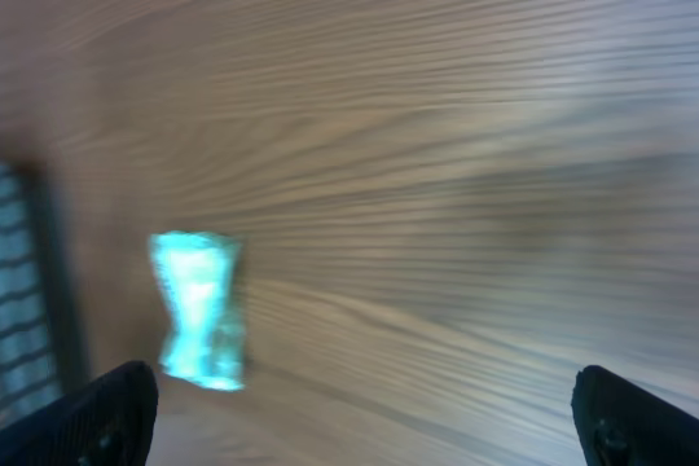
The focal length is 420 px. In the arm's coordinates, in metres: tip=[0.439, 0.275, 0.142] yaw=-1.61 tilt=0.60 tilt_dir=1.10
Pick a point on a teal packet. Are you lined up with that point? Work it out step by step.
Teal packet: at (194, 258)
Going straight down, the gripper lands at: (525, 253)
Gap right in the image: about -0.246 m
Gap up in the image: about -0.032 m
Image right, in the arm's axes = (cos(yaw), sin(yaw)) = (cos(-1.61), sin(-1.61)) = (-0.039, -0.999)
Image up, in the arm's axes = (-sin(yaw), cos(yaw)) = (0.999, -0.039)
Move = gap right * image right + gap up * image up = -0.246 * (-0.039, -0.999) + (-0.032) * (0.999, -0.039) = (-0.022, 0.247) m
Goal = tip + move = (0.439, 0.275) + (-0.022, 0.247) = (0.417, 0.522) m
Length of the move = sqrt((-0.022)^2 + 0.247^2) = 0.248 m
Lined up (within 0.02 m)? 0.248 >= 0.02, so no
